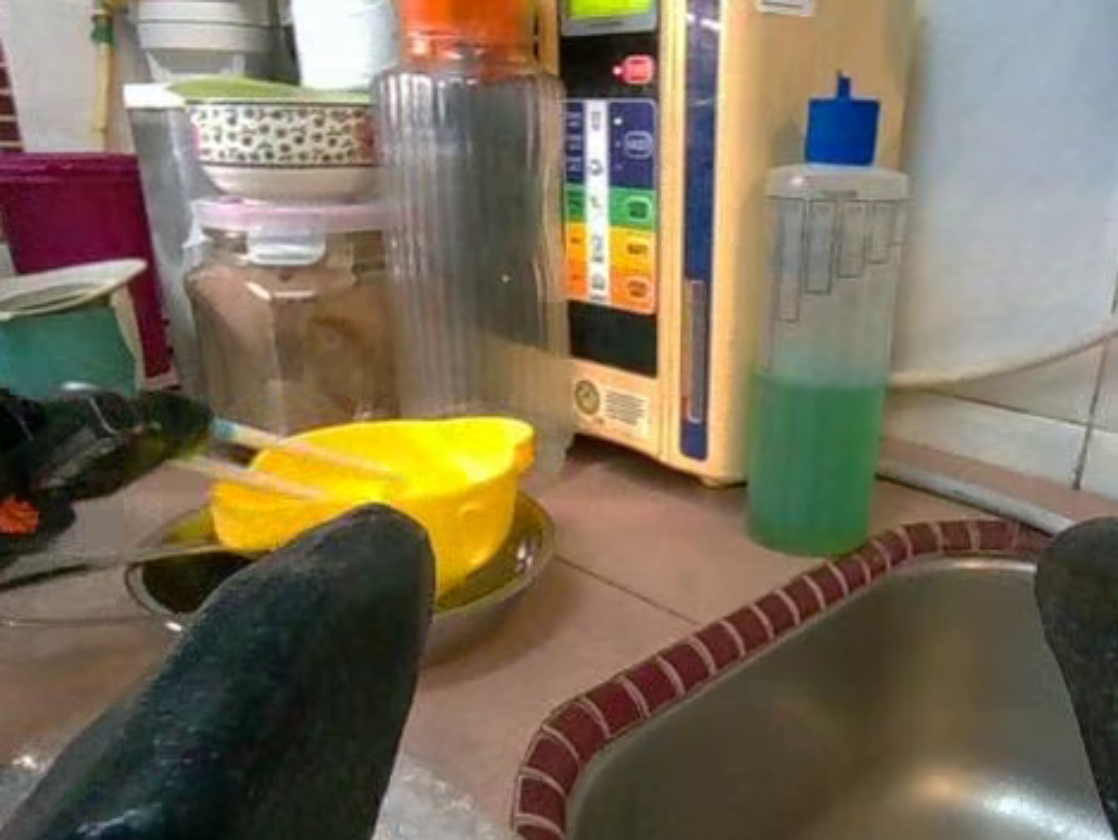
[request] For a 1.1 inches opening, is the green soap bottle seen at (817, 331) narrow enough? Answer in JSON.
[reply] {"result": false}
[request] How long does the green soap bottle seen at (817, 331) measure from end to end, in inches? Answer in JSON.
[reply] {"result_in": 8.1}
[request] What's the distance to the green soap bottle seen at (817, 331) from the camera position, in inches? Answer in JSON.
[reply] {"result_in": 15.9}
